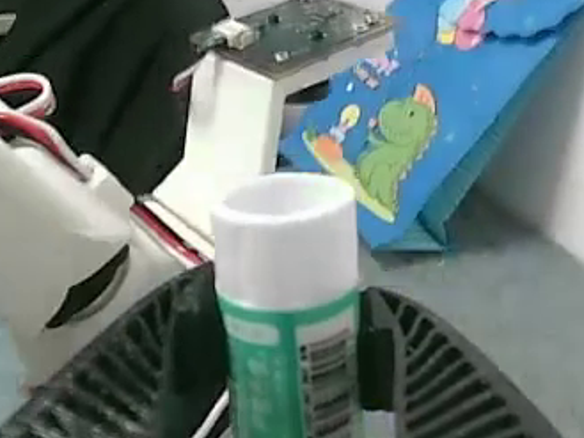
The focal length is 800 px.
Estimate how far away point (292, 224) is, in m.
0.103
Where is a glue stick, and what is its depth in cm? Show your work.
Position in the image: (290, 376)
Edge pixels: (231, 374), (357, 368)
Apparent size = sqrt((357 - 231)**2 + (374 - 368)**2) = 126 px
True size ~ 1.8 cm
Depth = focal length * true size / apparent size = 800 * 1.8 / 126 = 11.4 cm
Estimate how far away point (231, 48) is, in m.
0.193
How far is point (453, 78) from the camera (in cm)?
67.2
